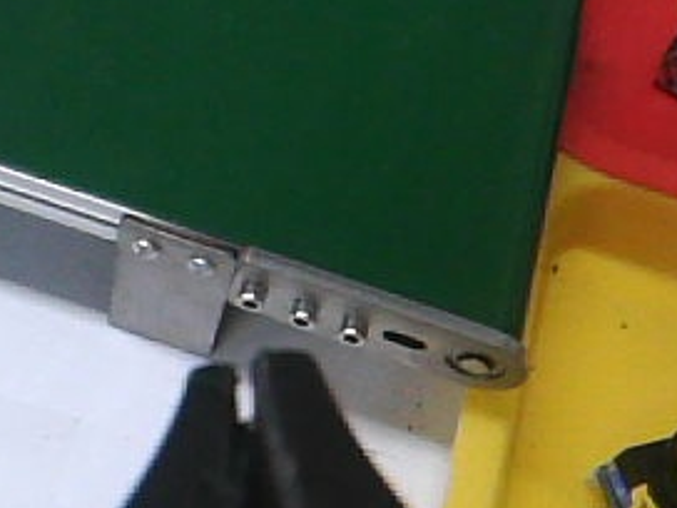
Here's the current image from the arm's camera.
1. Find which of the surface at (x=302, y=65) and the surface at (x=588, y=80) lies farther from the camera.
The surface at (x=588, y=80).
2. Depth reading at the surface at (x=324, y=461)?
9.5 centimetres.
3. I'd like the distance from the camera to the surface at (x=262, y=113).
34.2 centimetres.
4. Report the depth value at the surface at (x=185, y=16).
35.1 centimetres.
